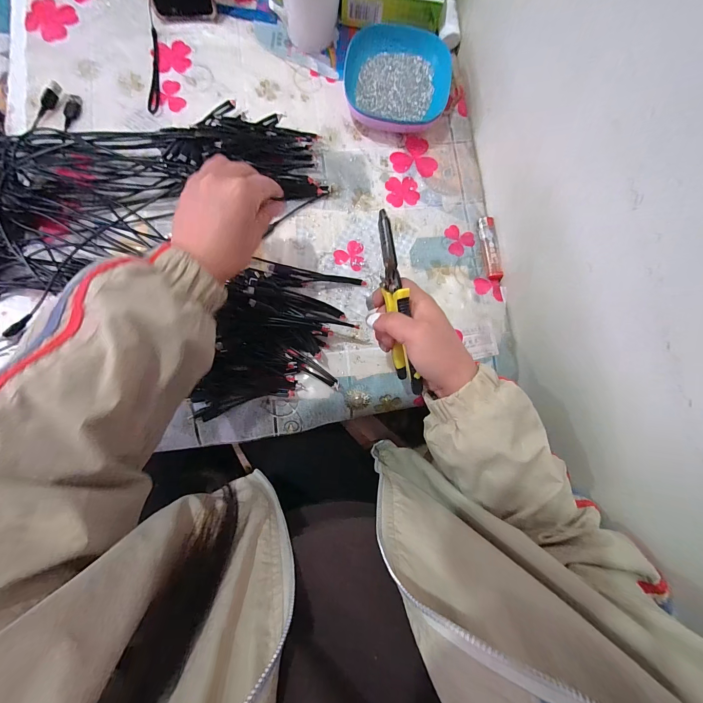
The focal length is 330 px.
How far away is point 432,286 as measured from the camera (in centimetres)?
43.6

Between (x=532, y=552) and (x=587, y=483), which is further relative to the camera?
(x=587, y=483)

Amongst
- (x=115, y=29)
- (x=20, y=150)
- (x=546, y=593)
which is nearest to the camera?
(x=546, y=593)

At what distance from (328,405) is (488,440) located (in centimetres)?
19.6

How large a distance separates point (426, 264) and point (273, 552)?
36.7cm

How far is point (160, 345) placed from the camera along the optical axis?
0.818 ft

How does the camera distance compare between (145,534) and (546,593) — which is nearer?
(546,593)

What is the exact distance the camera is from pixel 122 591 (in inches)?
7.26

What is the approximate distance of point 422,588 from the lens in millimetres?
213

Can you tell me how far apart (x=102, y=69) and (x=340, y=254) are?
39.4 centimetres

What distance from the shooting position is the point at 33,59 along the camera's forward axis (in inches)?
16.75

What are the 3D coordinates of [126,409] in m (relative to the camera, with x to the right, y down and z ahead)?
(-0.166, 0.043, 0.244)

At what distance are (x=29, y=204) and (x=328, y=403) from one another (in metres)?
0.405

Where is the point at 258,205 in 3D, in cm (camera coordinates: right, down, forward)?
(-8.2, -12.9, 29.3)

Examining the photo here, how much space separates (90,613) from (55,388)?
0.447 ft

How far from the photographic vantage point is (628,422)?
0.967ft

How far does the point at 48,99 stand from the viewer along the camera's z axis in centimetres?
41.2

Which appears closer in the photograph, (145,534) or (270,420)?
(145,534)

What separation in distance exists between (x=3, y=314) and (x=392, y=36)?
60.3 centimetres

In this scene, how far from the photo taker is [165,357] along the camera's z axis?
0.256 meters

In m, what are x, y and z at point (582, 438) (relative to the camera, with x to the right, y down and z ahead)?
(0.241, 0.090, 0.346)

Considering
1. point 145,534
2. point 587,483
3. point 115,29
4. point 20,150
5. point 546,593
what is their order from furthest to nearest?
point 115,29
point 20,150
point 587,483
point 145,534
point 546,593

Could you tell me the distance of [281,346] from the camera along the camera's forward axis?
40.2cm
